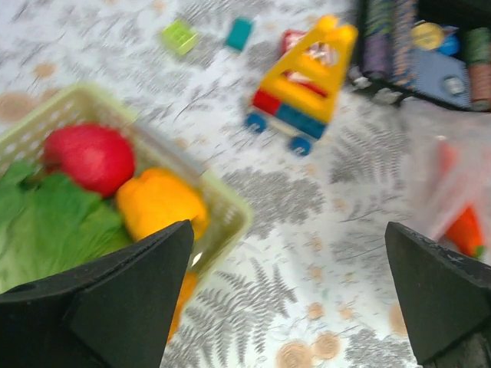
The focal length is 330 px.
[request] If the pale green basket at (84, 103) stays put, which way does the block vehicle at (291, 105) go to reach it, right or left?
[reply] left
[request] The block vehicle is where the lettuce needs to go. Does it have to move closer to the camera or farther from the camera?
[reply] farther
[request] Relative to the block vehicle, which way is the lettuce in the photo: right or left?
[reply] left
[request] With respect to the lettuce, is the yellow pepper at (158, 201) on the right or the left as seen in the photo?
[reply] right
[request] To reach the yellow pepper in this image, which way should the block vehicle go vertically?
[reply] down
